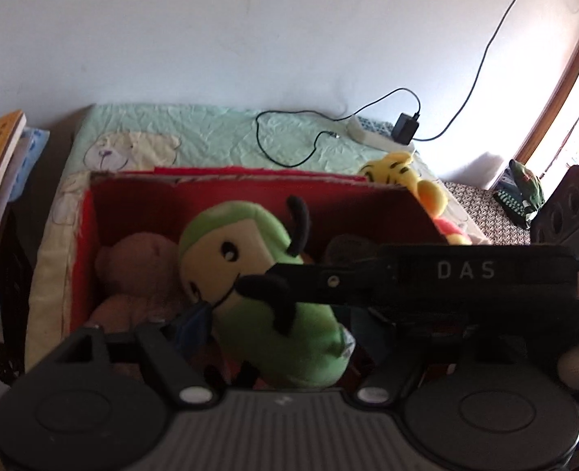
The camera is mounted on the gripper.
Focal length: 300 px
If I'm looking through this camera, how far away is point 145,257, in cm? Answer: 17.9 centimeters
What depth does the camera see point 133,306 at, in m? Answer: 0.164 meters
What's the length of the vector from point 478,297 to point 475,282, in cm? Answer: 0.5 centimeters
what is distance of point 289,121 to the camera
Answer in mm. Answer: 617 millimeters
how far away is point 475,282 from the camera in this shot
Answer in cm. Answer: 8.0 centimeters
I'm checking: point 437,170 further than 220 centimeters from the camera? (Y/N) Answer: N
